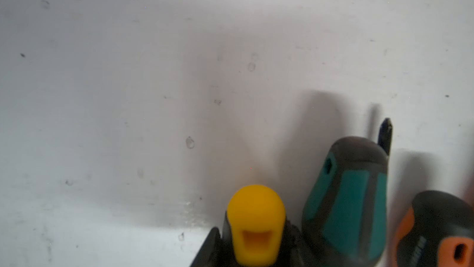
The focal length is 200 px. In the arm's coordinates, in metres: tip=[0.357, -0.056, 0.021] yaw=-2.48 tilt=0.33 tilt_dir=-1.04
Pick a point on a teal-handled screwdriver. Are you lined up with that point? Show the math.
Teal-handled screwdriver: at (348, 202)
Going straight down, the gripper lands at: (252, 234)
Gap right in the image ≈ 0.034 m
Gap up in the image ≈ 0.026 m
Image right, in the arm's axes = (cos(yaw), sin(yaw)) = (cos(-2.48), sin(-2.48)) = (-0.789, -0.614)
Image up, in the arm's axes = (-sin(yaw), cos(yaw)) = (0.614, -0.789)
Move = gap right × image right + gap up × image up = 0.034 × (-0.789, -0.614) + 0.026 × (0.614, -0.789) = (-0.011, -0.041) m
Goal = tip + move = (0.357, -0.056) + (-0.011, -0.041) = (0.346, -0.097) m
Length of the move = √((-0.011)² + (-0.041)²) = 0.042 m
Lined up (within 0.02 m)? 0.042 ≥ 0.02, so no
